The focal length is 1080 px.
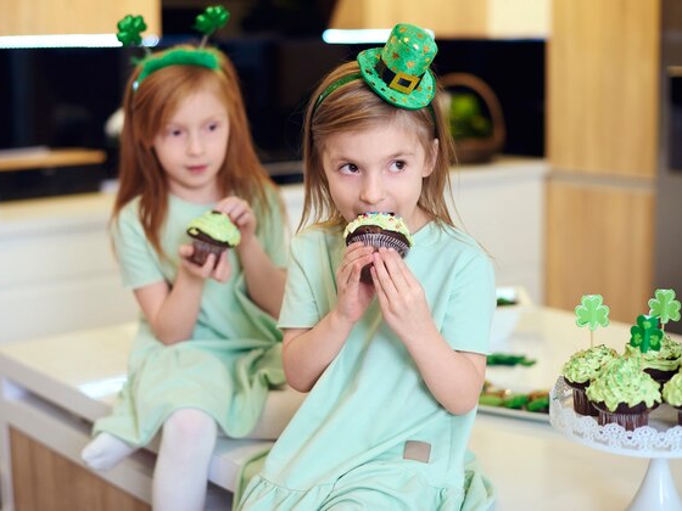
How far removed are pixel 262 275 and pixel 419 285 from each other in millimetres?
573

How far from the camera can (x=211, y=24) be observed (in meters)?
1.89

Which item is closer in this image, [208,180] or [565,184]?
[208,180]

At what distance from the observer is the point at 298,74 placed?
150 inches

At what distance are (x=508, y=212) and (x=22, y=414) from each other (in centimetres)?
216

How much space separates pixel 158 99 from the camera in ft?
5.94

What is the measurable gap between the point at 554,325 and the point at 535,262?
1754mm

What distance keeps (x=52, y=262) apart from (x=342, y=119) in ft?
5.86

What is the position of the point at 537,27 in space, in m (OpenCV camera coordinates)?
(0.67, -0.78, 3.71)

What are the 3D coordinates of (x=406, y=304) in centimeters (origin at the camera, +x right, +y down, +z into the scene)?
(8, 6, 131)

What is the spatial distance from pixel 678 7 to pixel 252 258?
1907 millimetres

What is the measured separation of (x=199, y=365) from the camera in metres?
1.71

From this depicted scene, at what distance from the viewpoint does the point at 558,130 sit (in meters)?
3.76

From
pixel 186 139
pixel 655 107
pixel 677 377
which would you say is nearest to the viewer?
pixel 677 377

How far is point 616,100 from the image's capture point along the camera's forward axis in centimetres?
351

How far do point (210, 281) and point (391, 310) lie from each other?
0.63m

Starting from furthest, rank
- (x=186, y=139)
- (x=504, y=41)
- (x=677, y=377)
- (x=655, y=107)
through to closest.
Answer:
1. (x=504, y=41)
2. (x=655, y=107)
3. (x=186, y=139)
4. (x=677, y=377)

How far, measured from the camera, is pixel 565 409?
130 centimetres

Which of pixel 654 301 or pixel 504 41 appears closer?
pixel 654 301

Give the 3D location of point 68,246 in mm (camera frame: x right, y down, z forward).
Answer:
(-744, -25, 2952)

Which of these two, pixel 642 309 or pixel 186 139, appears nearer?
pixel 186 139

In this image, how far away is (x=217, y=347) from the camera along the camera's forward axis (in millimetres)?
1813

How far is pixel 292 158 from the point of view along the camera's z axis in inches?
148
